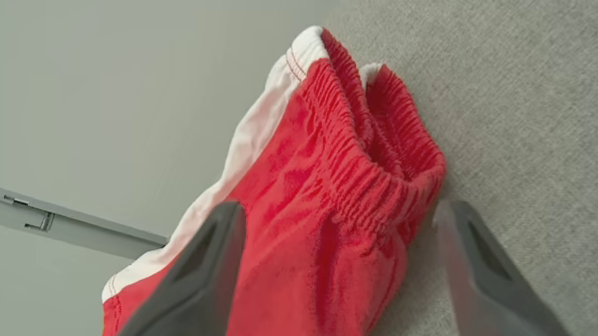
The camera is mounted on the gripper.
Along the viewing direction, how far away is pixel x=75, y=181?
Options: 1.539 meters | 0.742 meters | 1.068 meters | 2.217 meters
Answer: 0.742 meters
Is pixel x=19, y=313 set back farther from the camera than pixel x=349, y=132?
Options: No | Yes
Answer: Yes
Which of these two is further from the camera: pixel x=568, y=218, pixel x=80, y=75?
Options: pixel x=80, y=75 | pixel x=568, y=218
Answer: pixel x=80, y=75
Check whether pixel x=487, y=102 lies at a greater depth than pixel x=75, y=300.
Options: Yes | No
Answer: No
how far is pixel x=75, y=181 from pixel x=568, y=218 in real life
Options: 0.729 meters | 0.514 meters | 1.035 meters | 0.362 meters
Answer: 0.729 meters
